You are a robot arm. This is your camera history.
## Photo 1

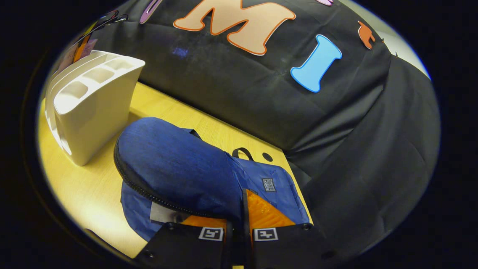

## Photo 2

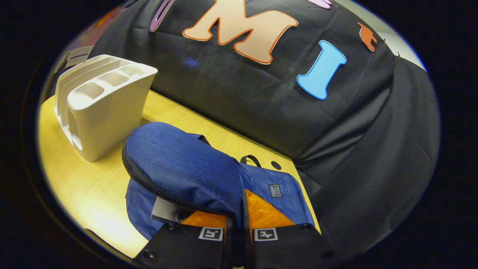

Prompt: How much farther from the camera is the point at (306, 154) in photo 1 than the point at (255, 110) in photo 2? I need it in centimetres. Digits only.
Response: 14

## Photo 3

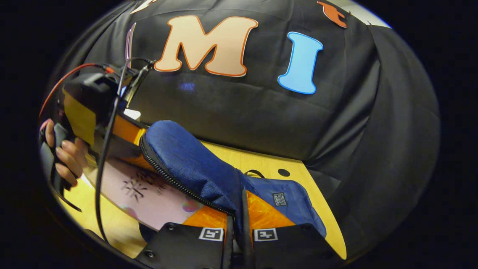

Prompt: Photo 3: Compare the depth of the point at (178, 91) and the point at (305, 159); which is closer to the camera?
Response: point at (178, 91)

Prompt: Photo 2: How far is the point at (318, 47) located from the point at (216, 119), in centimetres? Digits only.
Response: 57

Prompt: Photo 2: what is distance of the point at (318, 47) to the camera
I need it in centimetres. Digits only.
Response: 36

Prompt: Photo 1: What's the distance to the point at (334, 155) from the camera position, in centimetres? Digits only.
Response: 67

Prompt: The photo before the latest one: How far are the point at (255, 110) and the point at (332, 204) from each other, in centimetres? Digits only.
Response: 80

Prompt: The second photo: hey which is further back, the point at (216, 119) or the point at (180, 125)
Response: point at (216, 119)

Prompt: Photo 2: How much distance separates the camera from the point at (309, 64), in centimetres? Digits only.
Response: 41

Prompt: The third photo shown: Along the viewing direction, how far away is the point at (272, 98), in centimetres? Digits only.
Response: 48

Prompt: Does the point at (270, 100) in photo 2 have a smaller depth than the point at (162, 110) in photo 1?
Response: No

